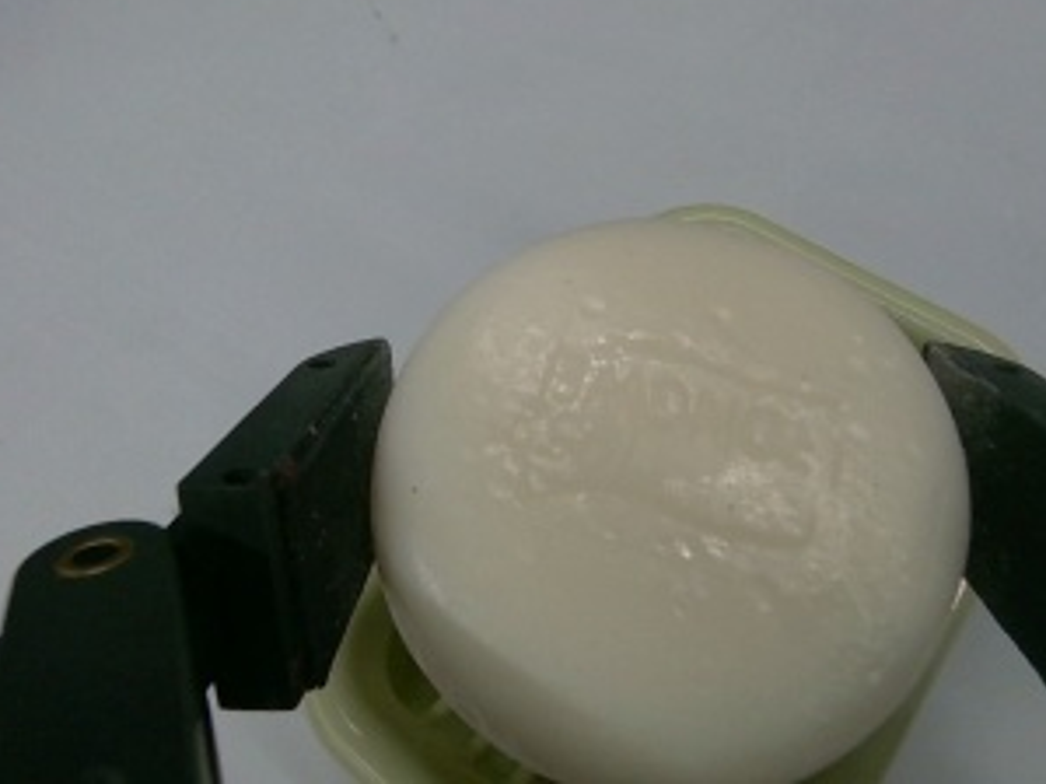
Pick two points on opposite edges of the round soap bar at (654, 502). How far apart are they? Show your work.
Physical size ~ 6.5 cm
Opposite edges: (376, 502), (967, 502)
Apparent size = 967 - 376 = 591 px
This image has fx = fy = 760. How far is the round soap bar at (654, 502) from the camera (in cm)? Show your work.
Distance = focal length * physical size / apparent size = 760 * 6.5 / 591 = 8.4 cm
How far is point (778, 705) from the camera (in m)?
0.072
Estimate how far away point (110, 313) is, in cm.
19.3
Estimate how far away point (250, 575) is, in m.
0.069
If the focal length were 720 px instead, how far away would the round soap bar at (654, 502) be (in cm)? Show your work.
Distance = focal length * physical size / apparent size = 720 * 6.5 / 591 = 7.9 cm
